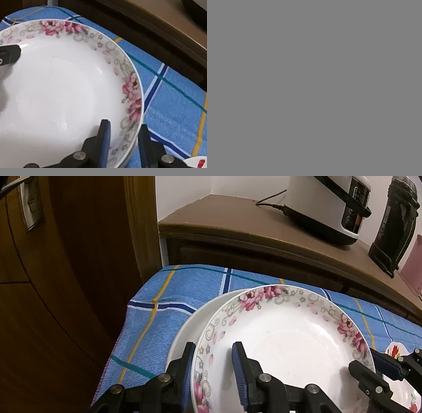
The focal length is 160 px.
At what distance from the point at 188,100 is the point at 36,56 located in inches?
7.78

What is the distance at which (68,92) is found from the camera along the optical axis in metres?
0.156

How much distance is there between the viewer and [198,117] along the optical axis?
0.583ft

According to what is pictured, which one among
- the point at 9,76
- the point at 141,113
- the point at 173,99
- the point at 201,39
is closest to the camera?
the point at 141,113

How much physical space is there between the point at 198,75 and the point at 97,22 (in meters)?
0.210

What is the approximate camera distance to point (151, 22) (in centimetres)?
23.5

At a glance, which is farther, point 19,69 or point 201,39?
point 201,39

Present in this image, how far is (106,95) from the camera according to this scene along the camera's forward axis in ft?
0.510

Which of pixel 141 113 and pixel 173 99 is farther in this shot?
pixel 173 99

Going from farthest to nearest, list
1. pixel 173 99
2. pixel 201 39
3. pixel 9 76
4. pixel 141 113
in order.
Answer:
pixel 201 39
pixel 173 99
pixel 9 76
pixel 141 113

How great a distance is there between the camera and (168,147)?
0.483ft

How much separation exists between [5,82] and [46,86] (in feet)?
0.154

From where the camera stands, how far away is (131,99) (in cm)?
13.8

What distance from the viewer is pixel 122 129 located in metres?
0.127

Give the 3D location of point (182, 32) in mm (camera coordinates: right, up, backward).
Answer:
(121, 82, -218)

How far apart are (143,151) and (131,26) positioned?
22.7 centimetres

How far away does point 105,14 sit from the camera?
277 millimetres

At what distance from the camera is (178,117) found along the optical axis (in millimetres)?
172

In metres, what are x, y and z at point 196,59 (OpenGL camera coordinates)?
(0.148, 0.040, -0.224)

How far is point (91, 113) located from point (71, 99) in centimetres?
2.4

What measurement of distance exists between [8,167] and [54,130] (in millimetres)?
54

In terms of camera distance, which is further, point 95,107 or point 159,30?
point 159,30

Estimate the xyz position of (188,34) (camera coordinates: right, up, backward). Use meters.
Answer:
(0.134, 0.082, -0.221)
